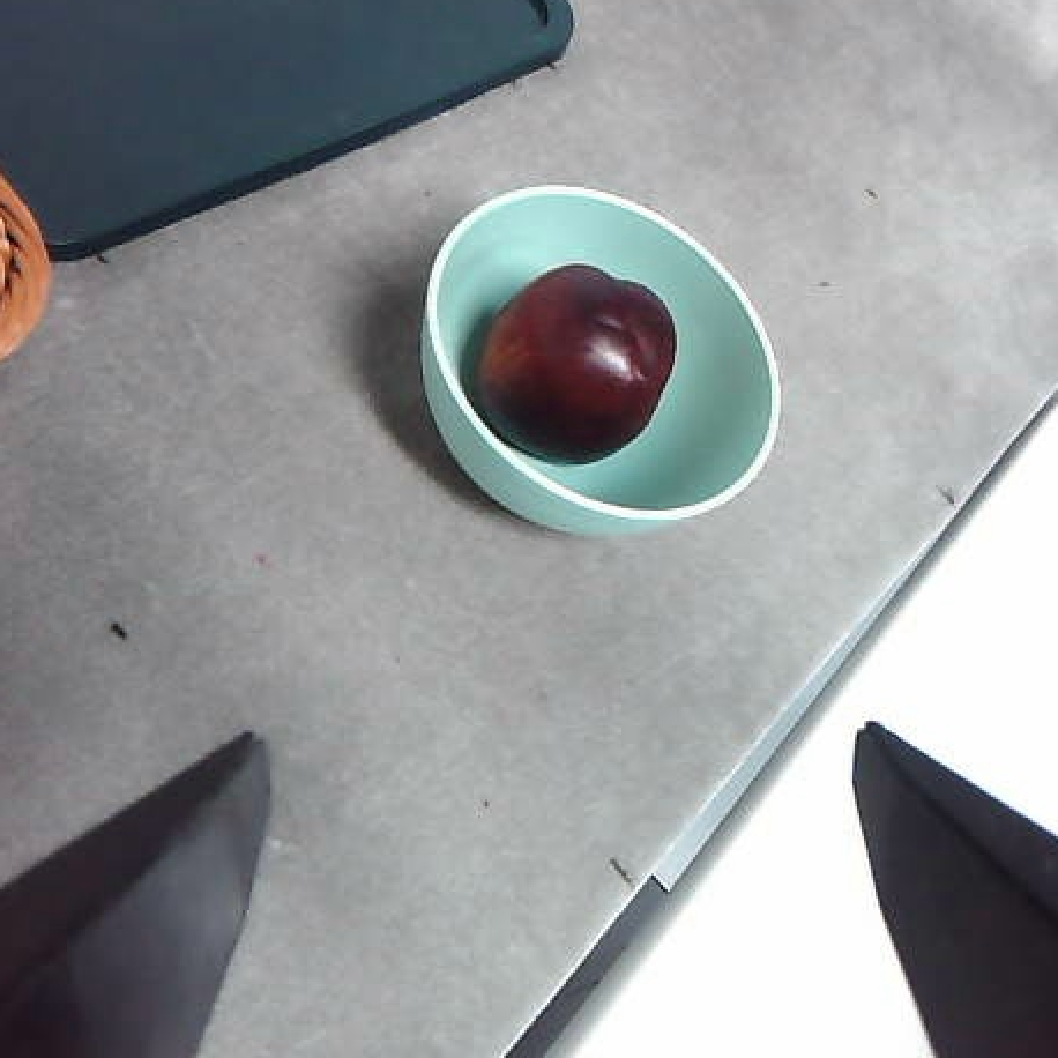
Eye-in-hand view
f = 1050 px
The z-distance from the camera to the bowl is 35.4 cm.
Width-wise, the red apple comes in at 5.8 cm.
